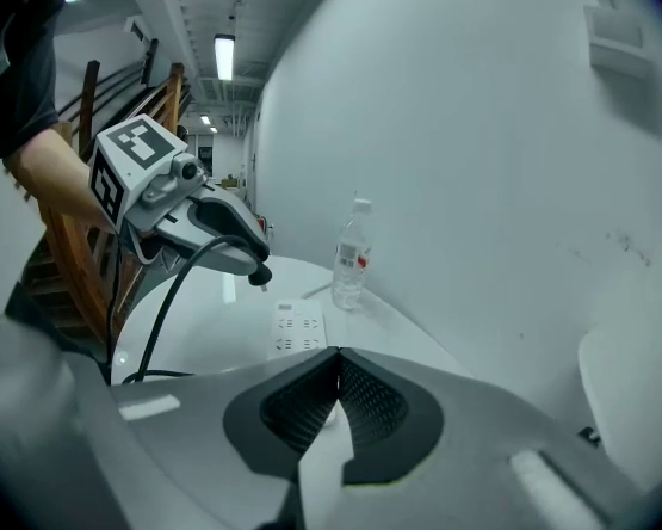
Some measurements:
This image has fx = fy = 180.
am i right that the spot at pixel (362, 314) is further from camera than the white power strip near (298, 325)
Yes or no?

Yes.

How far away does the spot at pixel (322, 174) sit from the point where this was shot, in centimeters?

Around 67.9 centimeters.

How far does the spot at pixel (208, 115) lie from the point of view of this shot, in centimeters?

Around 314.6 centimeters.

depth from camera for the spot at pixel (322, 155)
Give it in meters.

Around 0.661 meters.

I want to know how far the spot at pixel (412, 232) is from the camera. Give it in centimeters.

Around 35.9 centimeters.

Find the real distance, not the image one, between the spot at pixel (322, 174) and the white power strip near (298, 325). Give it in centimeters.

Around 59.9 centimeters.

